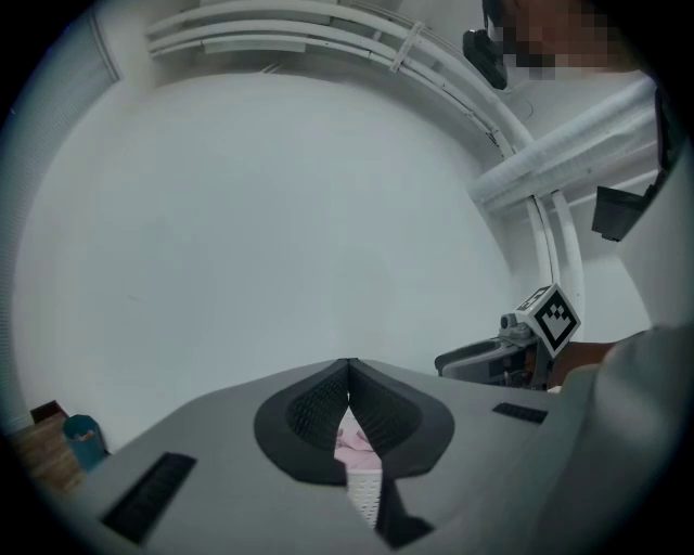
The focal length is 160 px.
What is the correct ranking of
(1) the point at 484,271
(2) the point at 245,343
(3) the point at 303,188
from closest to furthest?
(2) the point at 245,343 → (3) the point at 303,188 → (1) the point at 484,271

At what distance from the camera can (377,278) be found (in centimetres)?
58.6

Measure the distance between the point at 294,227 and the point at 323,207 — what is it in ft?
0.429

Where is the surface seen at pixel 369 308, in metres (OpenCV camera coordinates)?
(0.080, 0.102, 0.560)

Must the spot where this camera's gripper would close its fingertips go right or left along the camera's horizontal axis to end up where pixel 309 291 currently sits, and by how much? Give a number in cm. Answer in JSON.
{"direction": "left", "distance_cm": 12.4}

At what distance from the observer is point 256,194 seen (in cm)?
49.5

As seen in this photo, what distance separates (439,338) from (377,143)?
39.16 inches

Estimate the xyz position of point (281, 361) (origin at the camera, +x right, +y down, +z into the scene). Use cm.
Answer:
(-19.9, 25.5, 45.5)

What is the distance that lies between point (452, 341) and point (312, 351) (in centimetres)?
63.3

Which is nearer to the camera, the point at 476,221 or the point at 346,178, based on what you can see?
the point at 346,178

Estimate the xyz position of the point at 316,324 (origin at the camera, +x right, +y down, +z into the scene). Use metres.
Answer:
(-0.095, 0.144, 0.502)

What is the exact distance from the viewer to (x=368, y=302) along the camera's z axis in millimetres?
562

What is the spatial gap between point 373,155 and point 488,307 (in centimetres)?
104.7

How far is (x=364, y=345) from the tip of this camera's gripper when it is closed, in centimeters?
46.7

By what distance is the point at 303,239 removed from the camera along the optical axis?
0.525 meters

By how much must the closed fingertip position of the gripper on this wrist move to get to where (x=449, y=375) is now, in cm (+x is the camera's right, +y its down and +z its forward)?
(12.5, 7.2, 6.3)

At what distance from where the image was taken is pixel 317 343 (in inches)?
19.47

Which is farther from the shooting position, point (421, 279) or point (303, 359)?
point (421, 279)

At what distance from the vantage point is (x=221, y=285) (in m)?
0.432

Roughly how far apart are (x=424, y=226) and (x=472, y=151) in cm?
128.9

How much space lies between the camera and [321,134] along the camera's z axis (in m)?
0.607

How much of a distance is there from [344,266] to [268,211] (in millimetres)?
320

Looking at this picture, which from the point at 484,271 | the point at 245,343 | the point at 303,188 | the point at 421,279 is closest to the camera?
the point at 245,343

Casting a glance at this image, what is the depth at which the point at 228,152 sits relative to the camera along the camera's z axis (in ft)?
1.564

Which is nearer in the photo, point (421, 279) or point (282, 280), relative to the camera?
point (282, 280)

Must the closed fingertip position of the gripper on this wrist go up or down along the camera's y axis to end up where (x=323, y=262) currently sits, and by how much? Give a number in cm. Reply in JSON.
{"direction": "up", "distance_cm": 10.7}

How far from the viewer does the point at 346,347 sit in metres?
0.519
